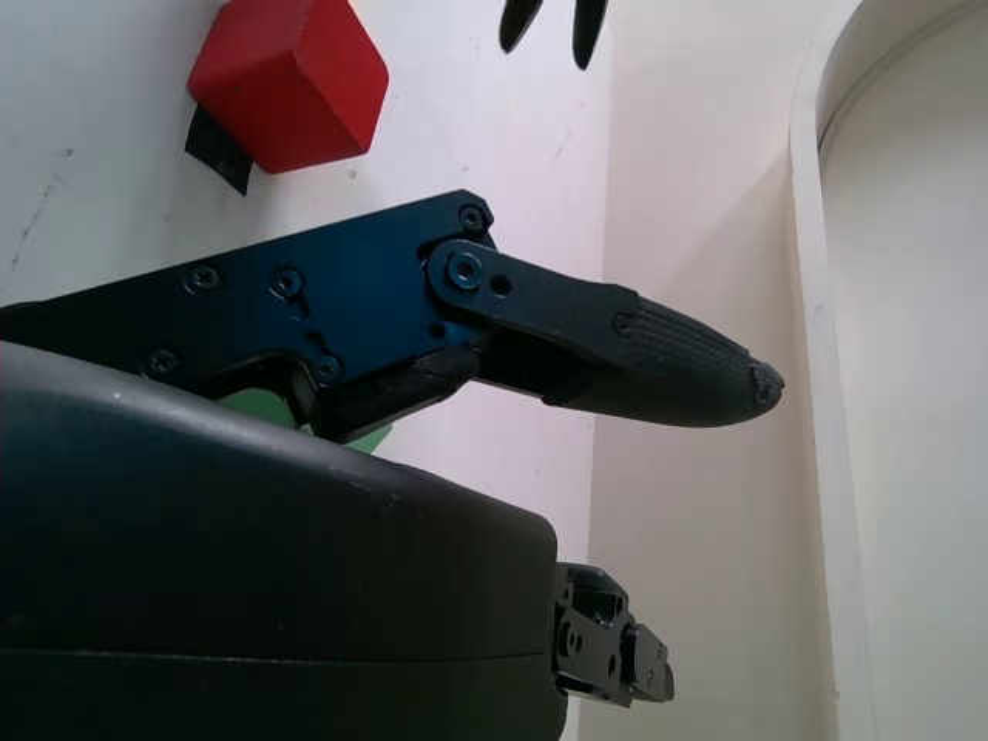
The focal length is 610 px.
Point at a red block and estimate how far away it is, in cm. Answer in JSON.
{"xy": [289, 73], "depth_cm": 20.1}
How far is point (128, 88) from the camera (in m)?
0.193
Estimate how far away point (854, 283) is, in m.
0.820
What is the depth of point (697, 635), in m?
0.698
